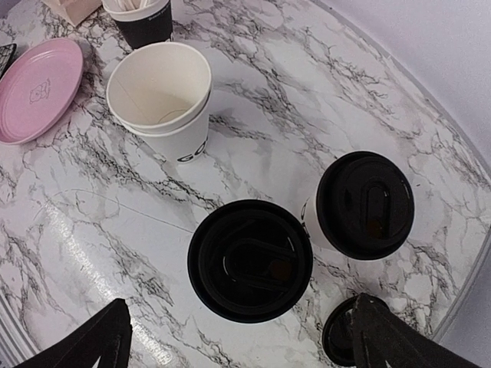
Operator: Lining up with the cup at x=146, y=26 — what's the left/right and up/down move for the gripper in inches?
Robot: left: 4.5 inches, then up: 5.5 inches
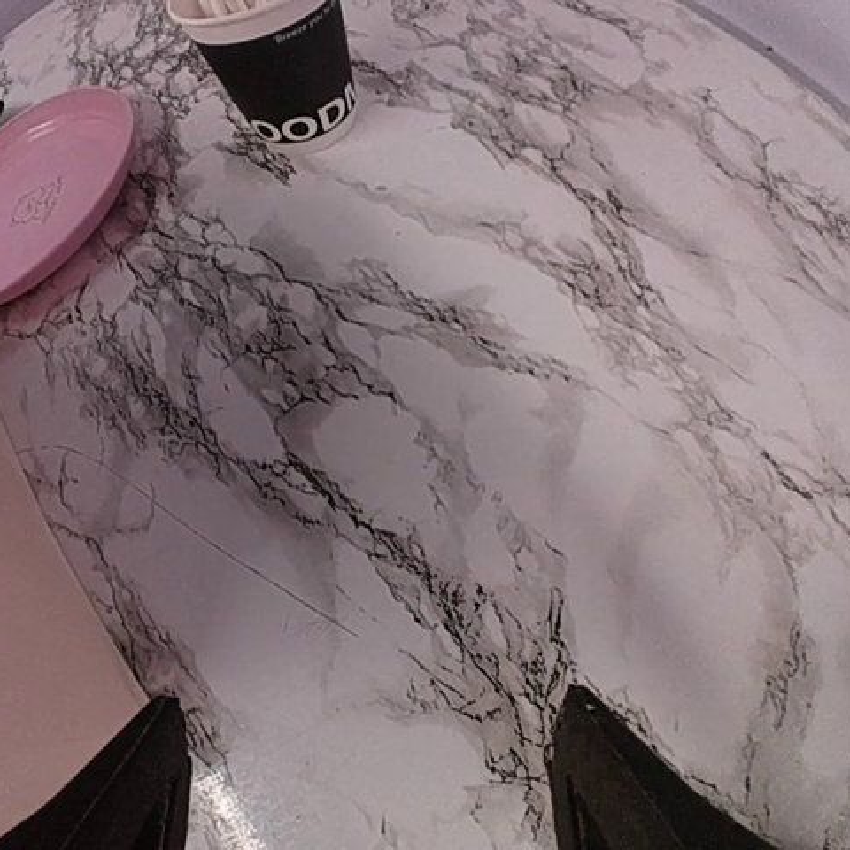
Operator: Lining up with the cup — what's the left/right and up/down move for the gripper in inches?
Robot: left: 1.6 inches, then up: 5.3 inches
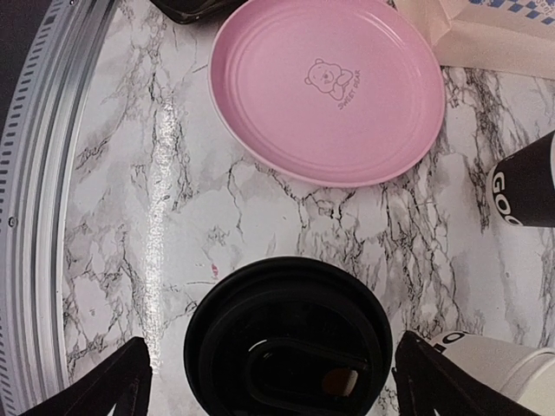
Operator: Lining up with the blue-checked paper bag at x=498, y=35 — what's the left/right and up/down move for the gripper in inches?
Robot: right: 8.1 inches, then up: 5.7 inches
